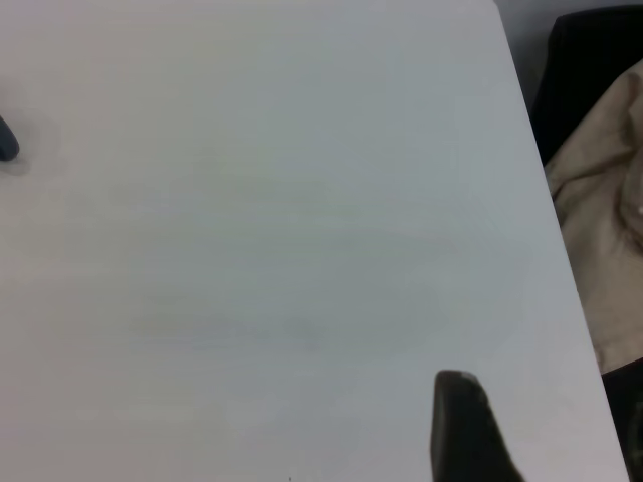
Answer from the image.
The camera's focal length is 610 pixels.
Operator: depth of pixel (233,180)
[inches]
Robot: Approximately 22.6 inches.
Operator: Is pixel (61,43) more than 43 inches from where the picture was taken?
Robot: No
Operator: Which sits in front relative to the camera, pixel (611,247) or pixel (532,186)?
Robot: Should be pixel (532,186).
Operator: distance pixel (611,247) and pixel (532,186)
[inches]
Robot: Looks like 6.6 inches.
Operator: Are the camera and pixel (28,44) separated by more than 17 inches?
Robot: Yes
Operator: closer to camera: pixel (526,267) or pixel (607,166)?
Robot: Pixel (526,267) is closest.
